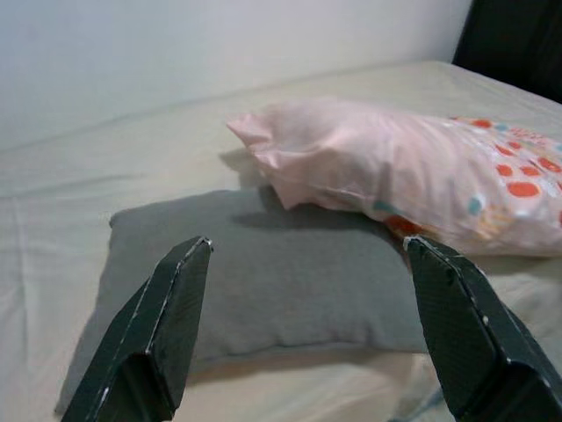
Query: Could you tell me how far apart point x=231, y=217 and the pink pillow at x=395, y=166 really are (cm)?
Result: approx. 20.2 cm
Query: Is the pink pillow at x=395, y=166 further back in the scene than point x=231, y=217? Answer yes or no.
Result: no
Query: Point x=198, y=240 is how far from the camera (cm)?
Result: approx. 10.6 cm
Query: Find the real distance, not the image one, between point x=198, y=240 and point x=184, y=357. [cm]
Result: approx. 3.3 cm
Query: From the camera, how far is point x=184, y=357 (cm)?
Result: approx. 8.5 cm
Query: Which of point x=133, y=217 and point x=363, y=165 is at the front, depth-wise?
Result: point x=363, y=165
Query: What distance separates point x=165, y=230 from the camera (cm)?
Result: approx. 44.9 cm
